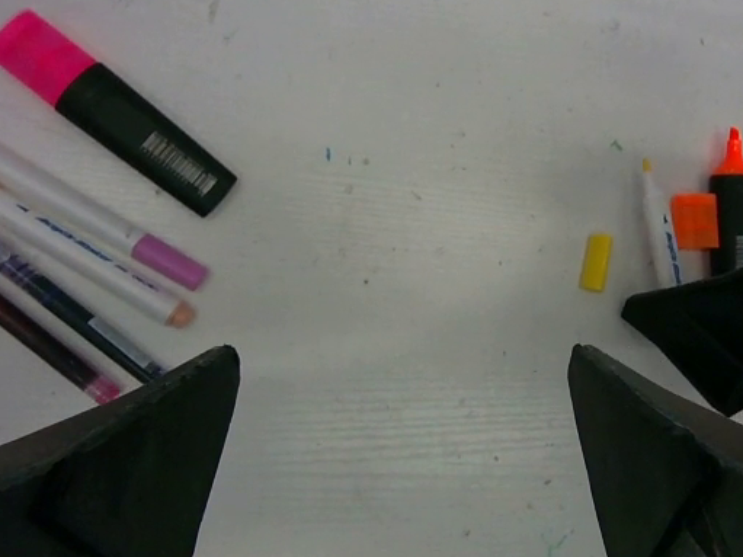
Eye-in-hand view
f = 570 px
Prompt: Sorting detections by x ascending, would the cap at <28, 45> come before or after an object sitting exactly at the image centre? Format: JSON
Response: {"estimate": "before"}

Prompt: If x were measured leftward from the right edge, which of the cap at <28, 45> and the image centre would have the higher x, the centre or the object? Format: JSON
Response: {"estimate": "the object"}

